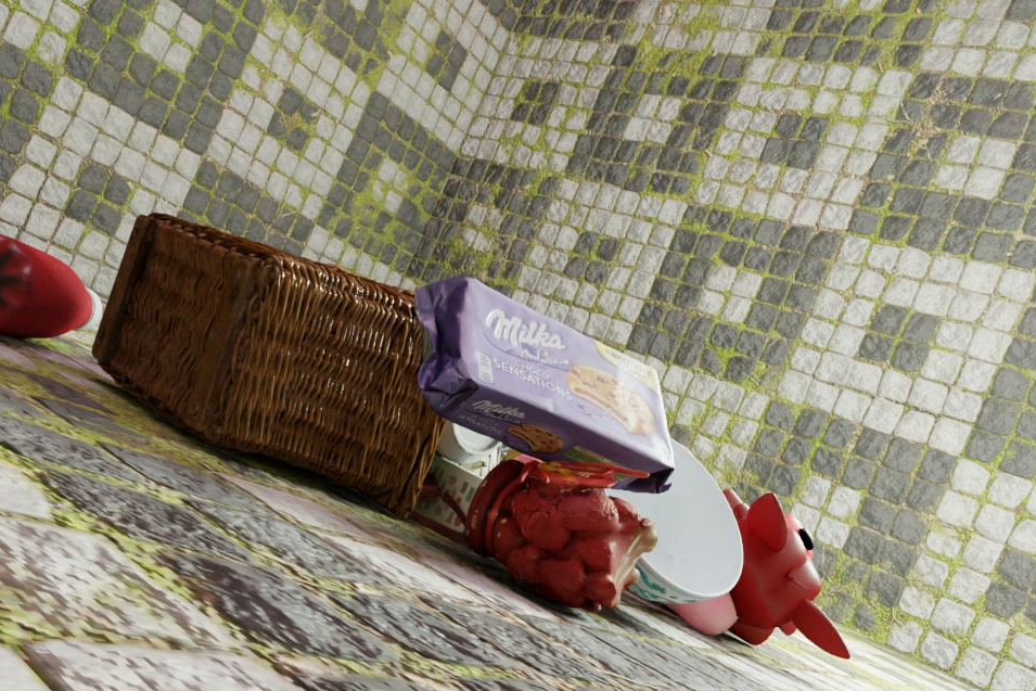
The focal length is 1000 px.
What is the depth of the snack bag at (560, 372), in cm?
68.2
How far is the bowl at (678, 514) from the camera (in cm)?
77.2
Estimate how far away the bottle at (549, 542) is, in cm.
65.0
